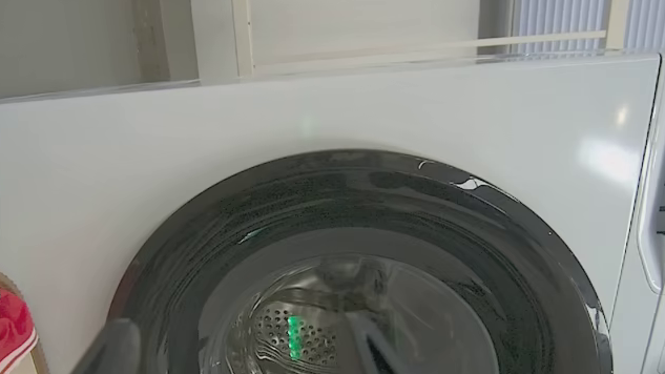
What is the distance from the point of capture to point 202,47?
3.349 feet

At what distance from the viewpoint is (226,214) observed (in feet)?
1.373

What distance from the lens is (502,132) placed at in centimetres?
42.6

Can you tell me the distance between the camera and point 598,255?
45.7 centimetres

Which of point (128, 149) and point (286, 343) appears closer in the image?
point (128, 149)

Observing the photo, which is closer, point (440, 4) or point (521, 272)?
point (521, 272)

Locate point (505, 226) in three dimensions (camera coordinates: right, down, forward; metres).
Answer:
(0.127, 0.031, 0.417)

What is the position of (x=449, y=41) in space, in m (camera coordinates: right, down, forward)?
(0.217, -0.276, 1.089)

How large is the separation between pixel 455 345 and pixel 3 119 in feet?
1.491

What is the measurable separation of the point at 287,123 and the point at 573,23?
874mm

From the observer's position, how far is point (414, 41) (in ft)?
3.557

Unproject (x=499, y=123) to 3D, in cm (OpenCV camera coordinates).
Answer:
(12.2, -4.6, 42.4)

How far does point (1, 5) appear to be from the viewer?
65.8 cm

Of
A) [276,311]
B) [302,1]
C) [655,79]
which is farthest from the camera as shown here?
[302,1]

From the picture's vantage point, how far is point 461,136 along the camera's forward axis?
43.1 cm

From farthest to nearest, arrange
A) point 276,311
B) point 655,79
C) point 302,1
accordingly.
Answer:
1. point 302,1
2. point 276,311
3. point 655,79

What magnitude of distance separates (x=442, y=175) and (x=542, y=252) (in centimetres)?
9.8

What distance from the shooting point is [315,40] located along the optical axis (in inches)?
42.20

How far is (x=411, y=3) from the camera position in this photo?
1.064 m

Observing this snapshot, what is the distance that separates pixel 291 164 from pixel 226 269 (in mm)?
111

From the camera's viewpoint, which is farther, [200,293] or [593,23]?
[593,23]

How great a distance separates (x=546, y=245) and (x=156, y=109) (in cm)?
32.3

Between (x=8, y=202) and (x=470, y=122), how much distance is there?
0.403 m
